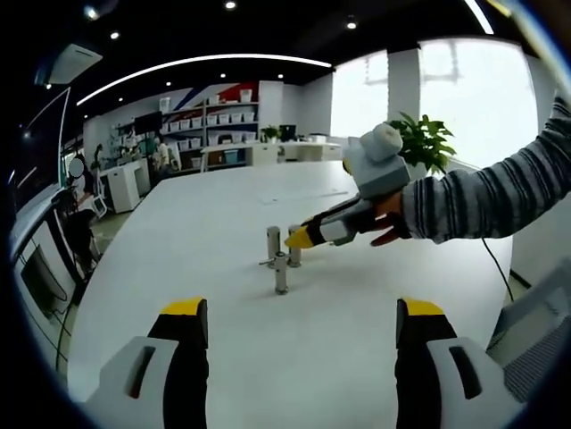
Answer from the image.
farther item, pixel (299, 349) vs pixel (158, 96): pixel (158, 96)
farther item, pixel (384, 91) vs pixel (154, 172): pixel (154, 172)
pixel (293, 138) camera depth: 3.6 metres
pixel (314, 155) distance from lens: 3.4 metres
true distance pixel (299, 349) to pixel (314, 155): 3.5 metres
